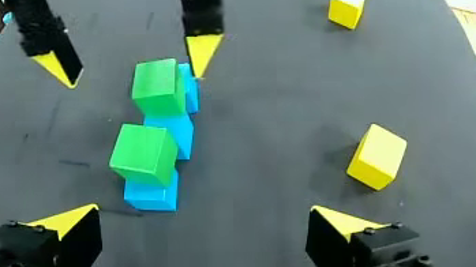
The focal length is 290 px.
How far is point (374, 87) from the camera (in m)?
0.22
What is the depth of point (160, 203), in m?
0.18
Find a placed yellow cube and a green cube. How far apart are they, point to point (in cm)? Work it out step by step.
Placed yellow cube: pixel (348, 0), depth: about 23.7 cm
Green cube: pixel (157, 86), depth: about 18.8 cm
Gap across the image: about 19.1 cm
Depth gap = 23.7 - 18.8 = 4.9 cm
Straight-line distance = sqrt(gap across the image^2 + depth gap^2) = sqrt(19.1^2 + 4.9^2) = 19.7 cm
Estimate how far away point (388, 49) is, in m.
0.24
